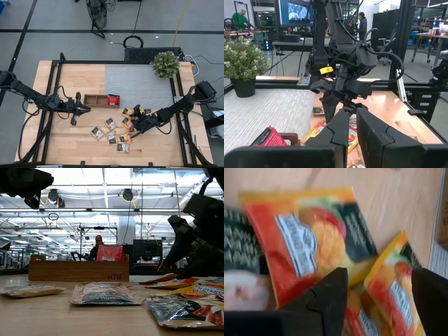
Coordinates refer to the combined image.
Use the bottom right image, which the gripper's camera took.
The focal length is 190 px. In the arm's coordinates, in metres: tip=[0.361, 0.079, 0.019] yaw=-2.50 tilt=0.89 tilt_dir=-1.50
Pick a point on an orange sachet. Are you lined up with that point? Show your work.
Orange sachet: pixel (393, 288)
Going straight down, the gripper lands at: (359, 276)
Error right in the picture ≈ 0.022 m
Error up in the picture ≈ -0.007 m
Picture right, in the arm's axes = (cos(yaw), sin(yaw)) = (cos(-2.50), sin(-2.50)) = (-0.801, -0.598)
Picture up, in the arm's axes = (-sin(yaw), cos(yaw)) = (0.598, -0.801)
Move = error right × picture right + error up × picture up = 0.022 × (-0.801, -0.598) + (-0.007) × (0.598, -0.801) = (-0.022, -0.008) m
Target = tip + move = (0.361, 0.079) + (-0.022, -0.008) = (0.339, 0.071) m
Distance to move = √((-0.022)² + (-0.008)²) = 0.023 m
Lined up (within 0.02 m)? 0.023 ≥ 0.02, so no
